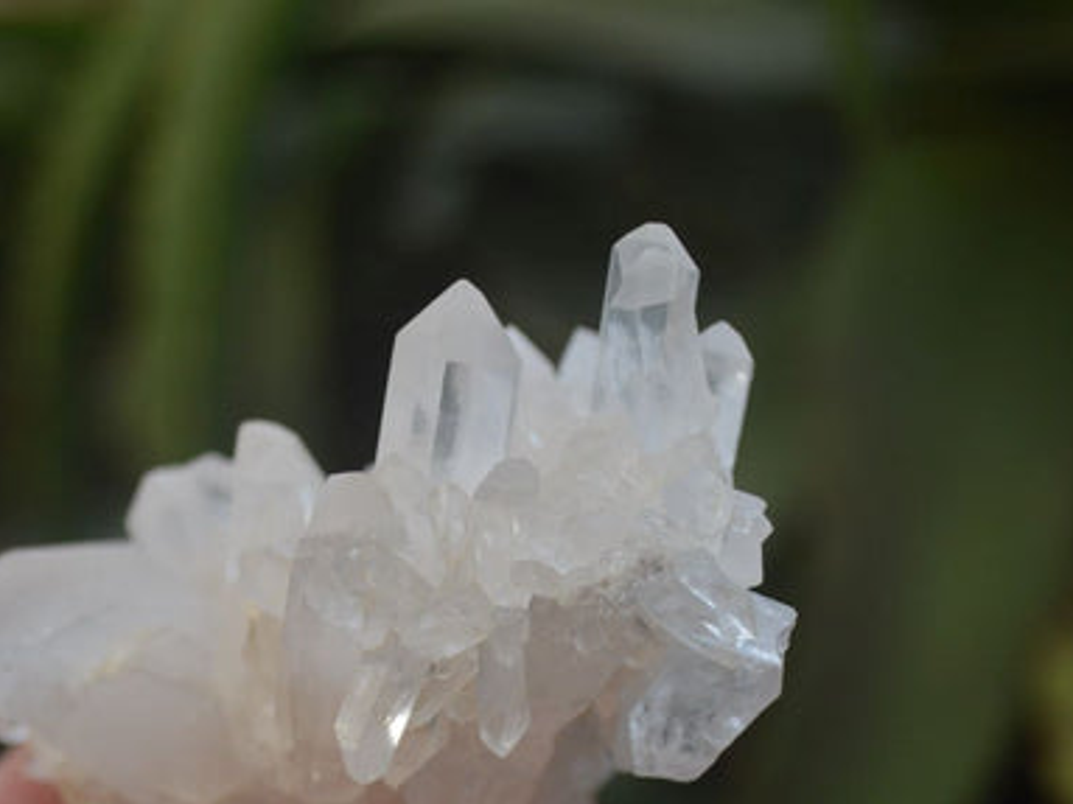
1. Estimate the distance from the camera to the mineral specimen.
Around 23.8 cm
